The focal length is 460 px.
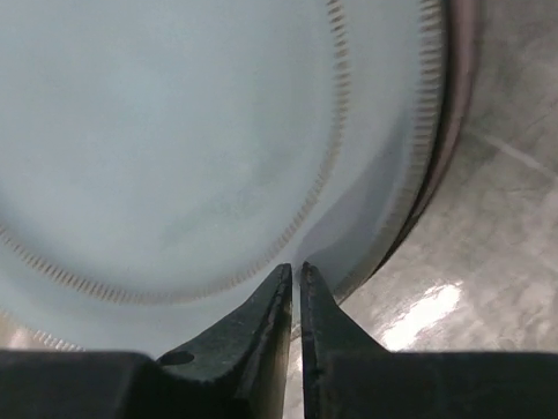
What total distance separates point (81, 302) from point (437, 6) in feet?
0.58

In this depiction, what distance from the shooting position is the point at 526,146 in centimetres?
15.1

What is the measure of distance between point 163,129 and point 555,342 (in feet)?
0.56

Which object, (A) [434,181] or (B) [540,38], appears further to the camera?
(A) [434,181]

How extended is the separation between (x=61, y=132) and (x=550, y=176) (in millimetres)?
186

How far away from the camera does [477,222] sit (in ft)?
0.54

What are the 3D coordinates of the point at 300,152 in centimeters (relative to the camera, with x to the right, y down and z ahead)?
(0.8, -2.0, 16.2)

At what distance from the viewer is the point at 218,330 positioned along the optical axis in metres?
0.09

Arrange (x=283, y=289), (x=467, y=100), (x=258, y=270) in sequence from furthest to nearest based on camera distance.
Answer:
(x=258, y=270), (x=467, y=100), (x=283, y=289)

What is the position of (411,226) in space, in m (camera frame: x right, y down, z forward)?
(0.051, 0.007, 0.172)

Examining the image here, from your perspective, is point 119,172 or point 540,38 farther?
point 119,172

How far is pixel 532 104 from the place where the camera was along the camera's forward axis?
147 millimetres

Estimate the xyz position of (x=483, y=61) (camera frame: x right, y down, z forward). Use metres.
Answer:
(0.068, -0.050, 0.148)

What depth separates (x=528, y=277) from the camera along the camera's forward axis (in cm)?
16.3

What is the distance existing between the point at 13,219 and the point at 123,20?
9.8 cm

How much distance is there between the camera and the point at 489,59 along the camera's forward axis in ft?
0.48

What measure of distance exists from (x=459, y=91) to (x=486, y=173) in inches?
1.21

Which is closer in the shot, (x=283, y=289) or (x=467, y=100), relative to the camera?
(x=283, y=289)

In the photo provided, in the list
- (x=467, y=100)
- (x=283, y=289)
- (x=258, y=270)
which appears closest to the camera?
(x=283, y=289)

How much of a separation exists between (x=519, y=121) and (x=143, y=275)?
155 millimetres

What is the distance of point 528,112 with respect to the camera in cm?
14.8

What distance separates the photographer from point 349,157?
15.4 centimetres

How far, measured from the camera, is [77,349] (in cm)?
19.6
